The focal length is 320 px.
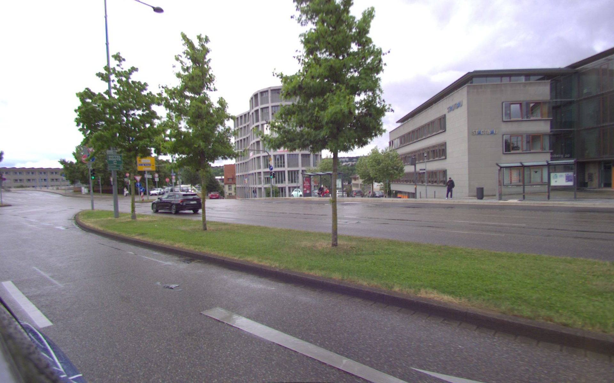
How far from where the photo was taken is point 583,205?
63.5 feet

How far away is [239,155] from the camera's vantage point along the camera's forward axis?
459 inches

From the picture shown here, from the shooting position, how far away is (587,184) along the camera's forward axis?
1387 inches

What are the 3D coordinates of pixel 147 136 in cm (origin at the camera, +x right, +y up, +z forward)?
(-763, 258, 1572)

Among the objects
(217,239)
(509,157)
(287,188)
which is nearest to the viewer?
(217,239)

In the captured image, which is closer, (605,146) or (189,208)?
(189,208)

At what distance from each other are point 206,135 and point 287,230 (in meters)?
4.32

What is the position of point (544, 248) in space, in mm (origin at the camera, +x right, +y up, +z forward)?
(6343, -1474, 8341)

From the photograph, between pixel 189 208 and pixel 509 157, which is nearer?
pixel 189 208

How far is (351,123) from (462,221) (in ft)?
32.4

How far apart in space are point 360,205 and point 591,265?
23456 millimetres

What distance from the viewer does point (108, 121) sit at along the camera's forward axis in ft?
48.7

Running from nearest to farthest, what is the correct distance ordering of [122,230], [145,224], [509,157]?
[122,230] < [145,224] < [509,157]

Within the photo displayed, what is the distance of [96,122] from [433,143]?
38186 mm

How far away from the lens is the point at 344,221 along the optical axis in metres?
16.0

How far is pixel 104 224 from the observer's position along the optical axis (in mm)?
14818

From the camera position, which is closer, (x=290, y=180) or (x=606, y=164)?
(x=606, y=164)

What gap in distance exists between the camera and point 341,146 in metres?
6.75

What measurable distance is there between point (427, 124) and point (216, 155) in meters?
38.5

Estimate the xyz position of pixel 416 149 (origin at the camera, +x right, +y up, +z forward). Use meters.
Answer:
(17.42, 6.06, 48.48)

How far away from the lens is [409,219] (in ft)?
53.6

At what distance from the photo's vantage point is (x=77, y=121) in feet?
46.6

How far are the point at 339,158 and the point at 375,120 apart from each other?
4.14 feet
